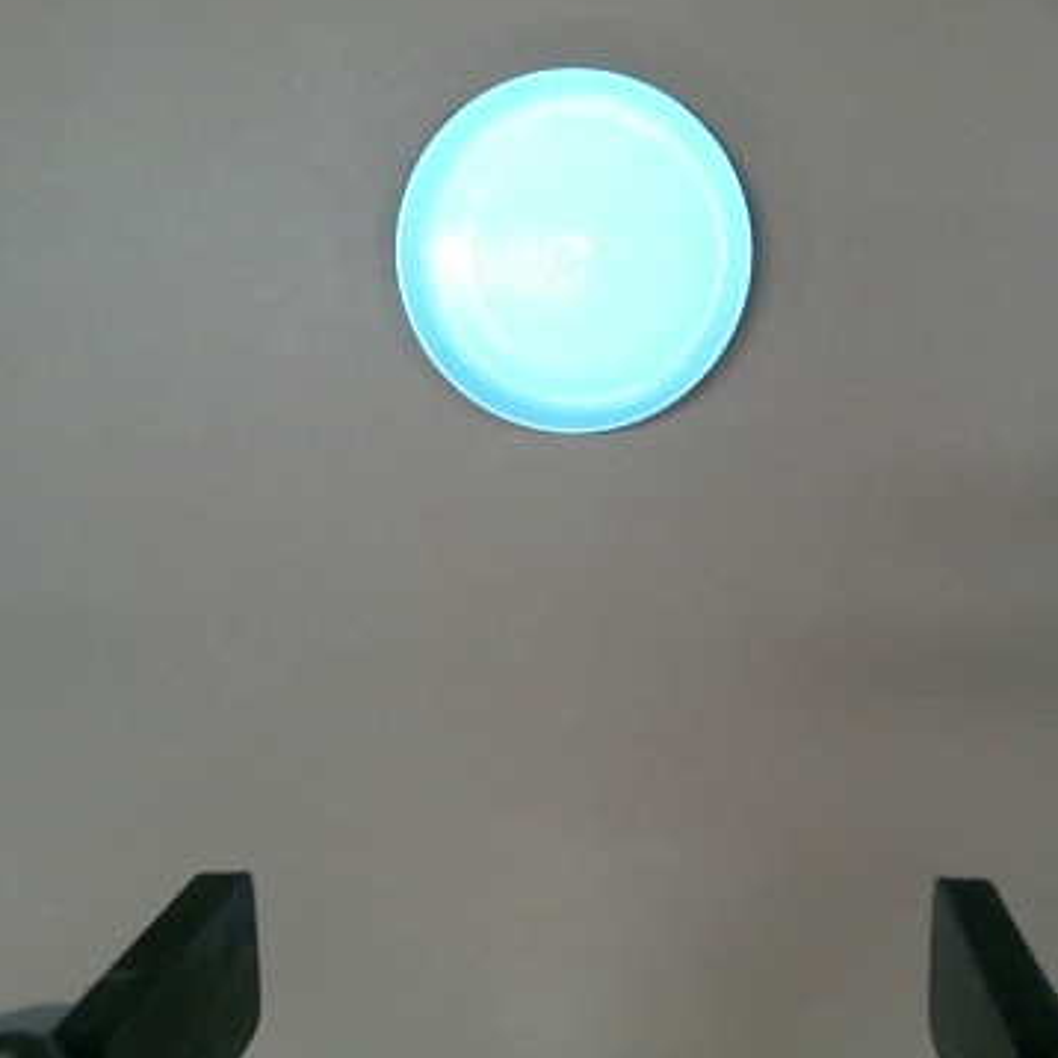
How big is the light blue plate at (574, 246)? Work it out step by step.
Actual size ≈ 18.4 cm
Edge pixels: (446, 123), (699, 376)
Size in pixels = √((699 - 446)² + (376 - 123)²) = 358 px
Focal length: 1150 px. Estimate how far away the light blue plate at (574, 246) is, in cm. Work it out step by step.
Depth = focal length × actual size / size in pixels = 1150 × 18.4 / 358 = 59.1 cm
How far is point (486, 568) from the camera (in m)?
0.633
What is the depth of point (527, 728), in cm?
64.5
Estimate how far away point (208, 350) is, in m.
0.623
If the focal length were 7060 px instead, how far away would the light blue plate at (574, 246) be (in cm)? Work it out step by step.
Depth = focal length × actual size / size in pixels = 7060 × 18.4 / 358 = 362.9 cm
